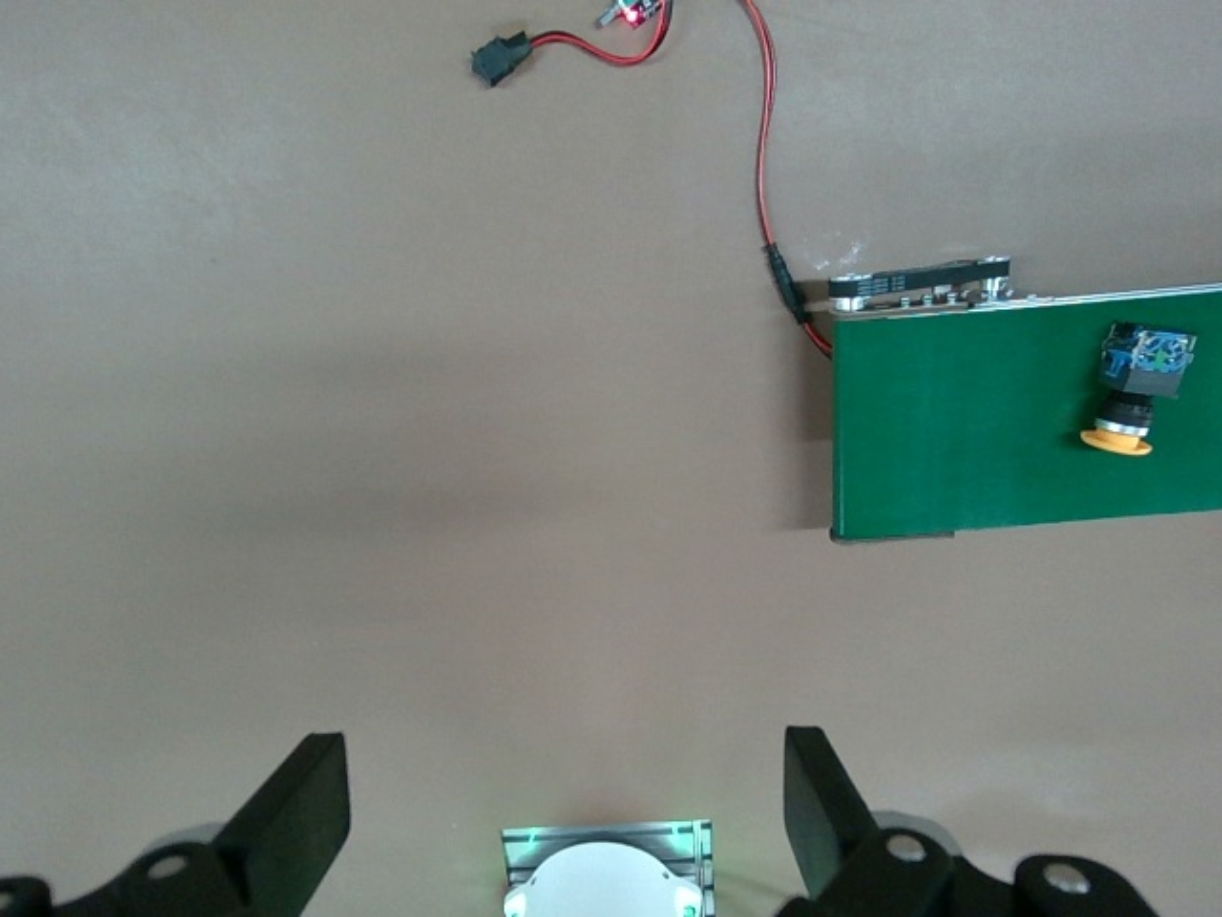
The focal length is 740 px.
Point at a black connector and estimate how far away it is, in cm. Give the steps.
Position in the image: (499, 58)
Edges: (476, 73), (530, 41)
Span in pixels = √((530 − 476)² + (73 − 41)²) = 63 px
True span ≈ 3.9 cm
Distance = focal length × true span ÷ span in pixels = 740 × 3.9 ÷ 63 = 45.8 cm
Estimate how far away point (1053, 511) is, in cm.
49.5
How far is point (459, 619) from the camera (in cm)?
61.1
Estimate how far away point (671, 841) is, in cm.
69.4
